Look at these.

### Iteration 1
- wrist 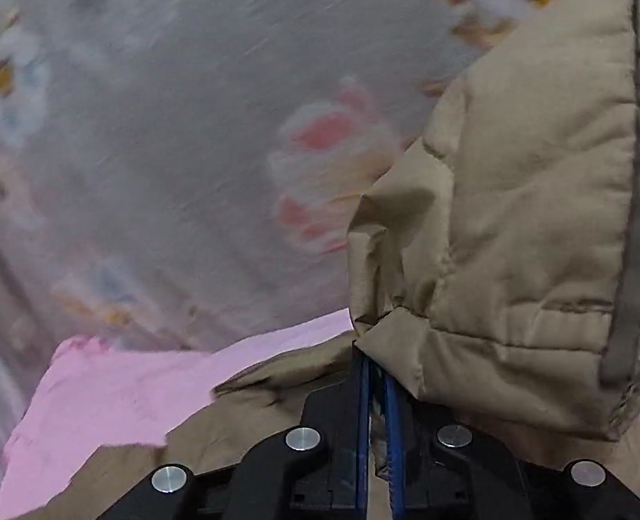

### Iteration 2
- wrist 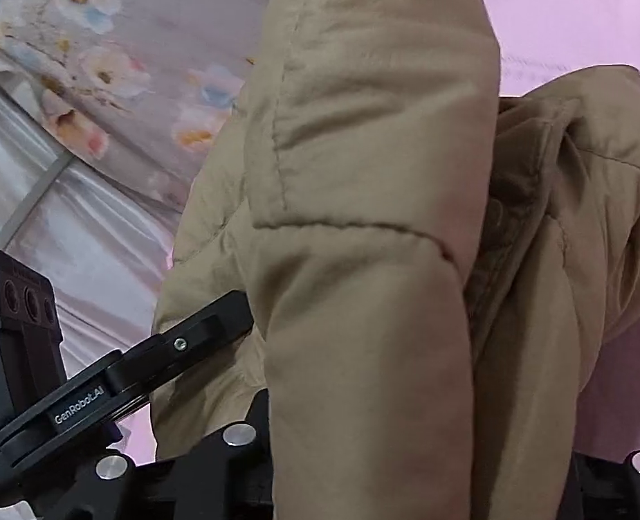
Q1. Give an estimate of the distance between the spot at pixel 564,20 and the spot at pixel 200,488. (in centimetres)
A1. 39 centimeters

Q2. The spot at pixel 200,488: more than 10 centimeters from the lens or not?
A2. no

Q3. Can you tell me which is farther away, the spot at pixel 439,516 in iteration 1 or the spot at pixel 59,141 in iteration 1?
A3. the spot at pixel 59,141 in iteration 1

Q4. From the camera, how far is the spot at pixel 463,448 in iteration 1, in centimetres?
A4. 7 centimeters

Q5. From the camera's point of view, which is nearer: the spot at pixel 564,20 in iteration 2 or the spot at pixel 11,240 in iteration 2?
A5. the spot at pixel 564,20 in iteration 2

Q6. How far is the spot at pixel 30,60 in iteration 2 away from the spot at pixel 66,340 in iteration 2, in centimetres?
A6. 61 centimeters

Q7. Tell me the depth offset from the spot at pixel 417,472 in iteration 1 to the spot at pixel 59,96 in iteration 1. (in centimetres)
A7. 36 centimeters

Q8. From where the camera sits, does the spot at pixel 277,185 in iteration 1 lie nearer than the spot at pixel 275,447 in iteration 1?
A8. no

